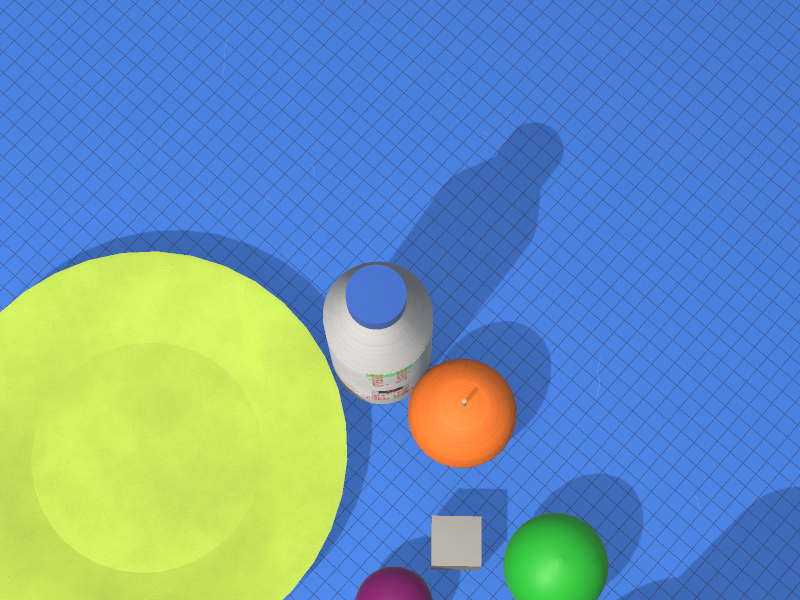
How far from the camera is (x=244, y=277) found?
3.177 feet

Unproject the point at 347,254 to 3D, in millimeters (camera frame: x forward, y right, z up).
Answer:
(997, -31, 27)

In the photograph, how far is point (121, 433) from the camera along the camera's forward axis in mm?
969

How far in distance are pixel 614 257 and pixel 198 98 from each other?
264 millimetres

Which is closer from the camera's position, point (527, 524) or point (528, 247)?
point (527, 524)

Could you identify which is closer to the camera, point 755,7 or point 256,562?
point 256,562

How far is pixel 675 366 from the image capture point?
3.214ft

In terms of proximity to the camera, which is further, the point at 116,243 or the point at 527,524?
the point at 116,243

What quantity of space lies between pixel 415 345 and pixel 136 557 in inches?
8.35

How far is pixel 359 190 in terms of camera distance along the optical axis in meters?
1.01

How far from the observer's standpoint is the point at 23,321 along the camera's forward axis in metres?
0.97

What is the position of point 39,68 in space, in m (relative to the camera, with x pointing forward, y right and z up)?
(1.025, -0.216, 0.139)

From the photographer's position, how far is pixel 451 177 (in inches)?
39.65

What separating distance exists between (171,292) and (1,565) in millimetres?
178

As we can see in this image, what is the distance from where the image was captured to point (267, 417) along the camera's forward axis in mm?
969

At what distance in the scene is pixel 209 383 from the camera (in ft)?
3.20

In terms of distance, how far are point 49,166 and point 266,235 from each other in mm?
136
